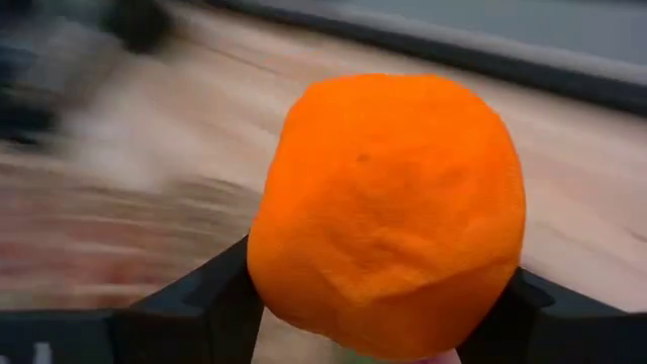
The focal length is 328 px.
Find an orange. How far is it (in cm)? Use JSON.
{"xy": [389, 213], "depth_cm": 6.5}
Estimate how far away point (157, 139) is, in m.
0.43
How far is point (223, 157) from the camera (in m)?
0.37
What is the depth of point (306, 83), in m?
0.37
